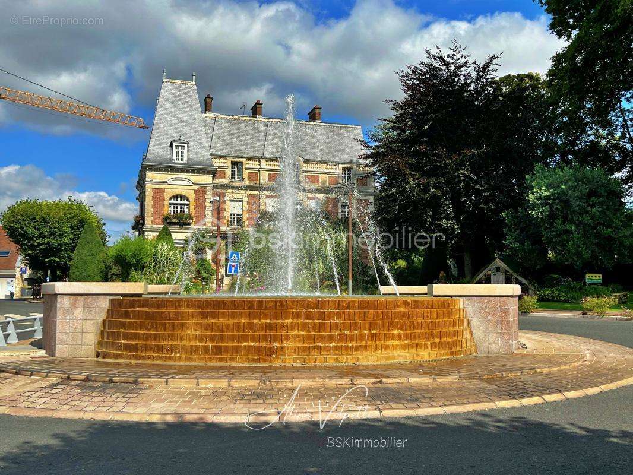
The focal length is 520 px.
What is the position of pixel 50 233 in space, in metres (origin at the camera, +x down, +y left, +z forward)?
(-0.42, 24.85, 48.34)

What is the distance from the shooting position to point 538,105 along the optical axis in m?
34.3

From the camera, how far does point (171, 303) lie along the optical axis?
10617 mm

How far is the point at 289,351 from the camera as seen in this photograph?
32.6ft

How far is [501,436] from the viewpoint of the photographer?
5926 millimetres

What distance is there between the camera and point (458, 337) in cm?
1159

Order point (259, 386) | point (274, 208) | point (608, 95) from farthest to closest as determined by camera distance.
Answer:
point (274, 208) > point (608, 95) > point (259, 386)

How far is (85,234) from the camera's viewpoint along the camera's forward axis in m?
38.2

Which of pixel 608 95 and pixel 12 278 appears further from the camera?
pixel 12 278

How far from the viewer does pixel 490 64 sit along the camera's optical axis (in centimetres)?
3375

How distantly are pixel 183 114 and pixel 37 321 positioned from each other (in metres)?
41.1

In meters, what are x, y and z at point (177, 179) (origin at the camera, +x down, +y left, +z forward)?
(-5.53, 13.30, 49.50)

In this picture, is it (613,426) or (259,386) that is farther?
(259,386)

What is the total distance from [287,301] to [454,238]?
25.5 meters

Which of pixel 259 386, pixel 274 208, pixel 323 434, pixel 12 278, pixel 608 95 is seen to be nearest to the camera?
pixel 323 434

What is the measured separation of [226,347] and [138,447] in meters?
4.44

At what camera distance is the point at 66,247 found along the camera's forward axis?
48906mm

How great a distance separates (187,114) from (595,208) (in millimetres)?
38810

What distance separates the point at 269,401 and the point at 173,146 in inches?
1827

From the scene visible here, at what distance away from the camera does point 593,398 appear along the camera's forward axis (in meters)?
7.89

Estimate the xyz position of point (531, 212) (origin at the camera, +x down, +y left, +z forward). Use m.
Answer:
(-1.41, -11.99, 28.94)

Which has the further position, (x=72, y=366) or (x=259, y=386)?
(x=72, y=366)

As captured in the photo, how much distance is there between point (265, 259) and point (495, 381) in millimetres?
26812
